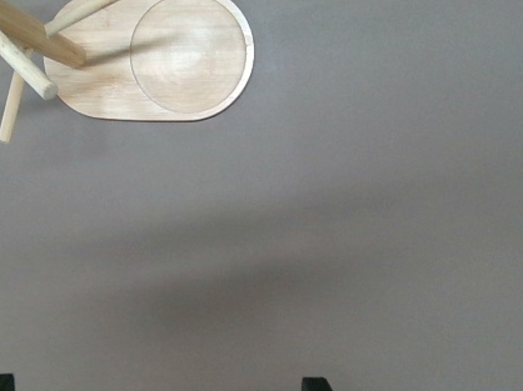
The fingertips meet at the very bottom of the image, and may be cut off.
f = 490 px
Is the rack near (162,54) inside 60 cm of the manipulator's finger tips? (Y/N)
Y.

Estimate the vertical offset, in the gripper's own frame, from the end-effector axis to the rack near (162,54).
18.5 cm up.

